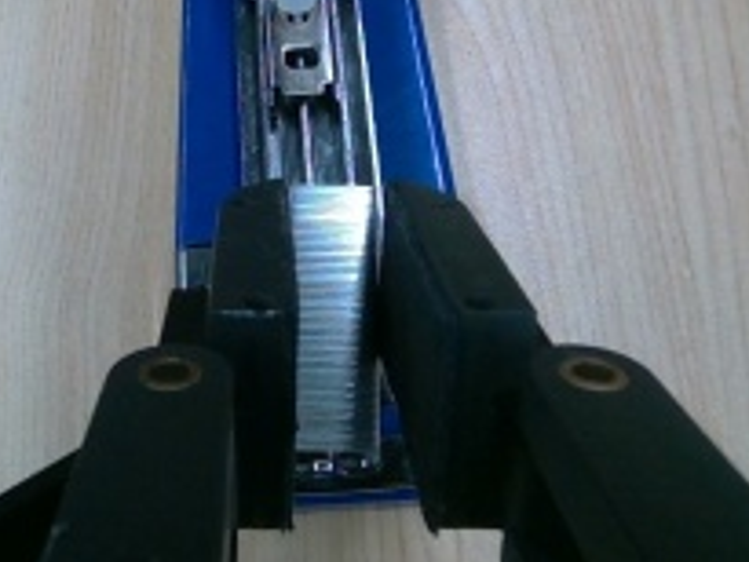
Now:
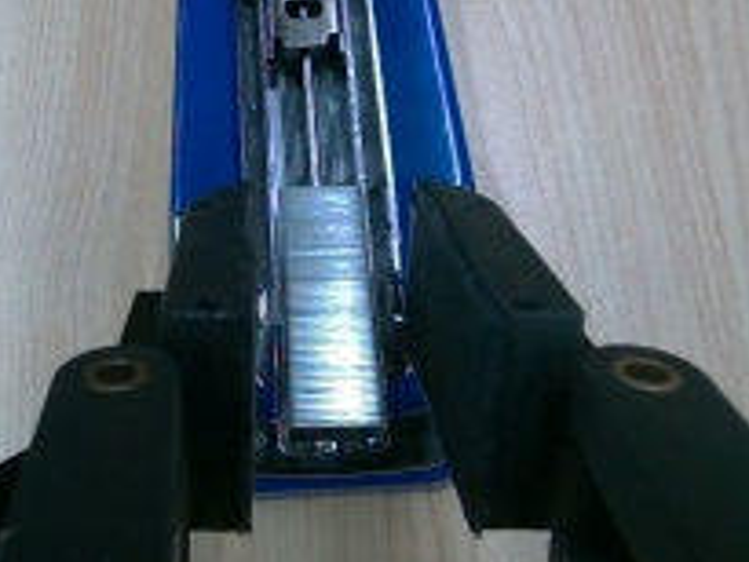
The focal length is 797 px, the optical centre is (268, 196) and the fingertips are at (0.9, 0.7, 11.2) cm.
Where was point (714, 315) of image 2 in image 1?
[682, 342]
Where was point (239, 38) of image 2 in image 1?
[240, 82]
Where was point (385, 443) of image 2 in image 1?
[378, 463]
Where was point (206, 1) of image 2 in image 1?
[209, 44]
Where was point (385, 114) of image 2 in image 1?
[377, 154]
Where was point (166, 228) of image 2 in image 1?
[171, 258]
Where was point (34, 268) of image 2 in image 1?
[47, 295]
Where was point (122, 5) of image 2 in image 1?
[128, 44]
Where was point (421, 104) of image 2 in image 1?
[411, 143]
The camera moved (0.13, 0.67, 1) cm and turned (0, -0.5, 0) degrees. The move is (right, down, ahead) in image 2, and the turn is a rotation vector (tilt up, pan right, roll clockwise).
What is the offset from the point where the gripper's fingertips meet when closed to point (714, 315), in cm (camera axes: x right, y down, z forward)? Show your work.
Same point in image 1: (682, 342)
Lens distortion: small
Without the rotation = (682, 342) rotated by (0, 0.5, 0) degrees = (691, 343)
Parallax in y = 343 - 315 = 28 px
Pixels from centre = 343 - 196 = 147 px
Depth = (focal length * move down - pixels from centre * move ahead) / parallax = (797 * 0.67 - 147 * 1) / 28 = (533.99 - 147) / 28 = 386.99 / 28 = 13.8 cm
Right of the camera = (x - centre x) * depth / focal length = (714 - 268) * 13.8 / 797 = 7.7 cm
Down from the camera = (y - centre y) * depth / focal length = (315 - 196) * 13.8 / 797 = 2.1 cm
Offset = (right, down, depth) - fingertips = (7.7, 2.1, 13.8) - (0.9, 0.7, 11.2) = (6.8, 1.4, 2.6) cm
Is that point where the fingertips would close? no
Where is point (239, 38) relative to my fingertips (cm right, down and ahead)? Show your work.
Same point in image 1: (240, 82)
Lens distortion: small
Without the rotation = (240, 82) rotated by (0, 0.5, 0) degrees = (247, 82)
Parallax in y = 82 - 38 = 44 px
Pixels from centre = 82 - 196 = -114 px
Depth = (focal length * move down - pixels from centre * move ahead) / parallax = (797 * 0.67 - (-114) * 1) / 44 = (533.99 - (-114)) / 44 = 647.99 / 44 = 14.7 cm
Right of the camera = (x - centre x) * depth / focal length = (239 - 268) * 14.7 / 797 = -0.5 cm
Down from the camera = (y - centre y) * depth / focal length = (38 - 196) * 14.7 / 797 = -2.9 cm
Offset = (right, down, depth) - fingertips = (-0.5, -2.9, 14.7) - (0.9, 0.7, 11.2) = (-1.4, -3.6, 3.5) cm
Is that point where the fingertips would close? no
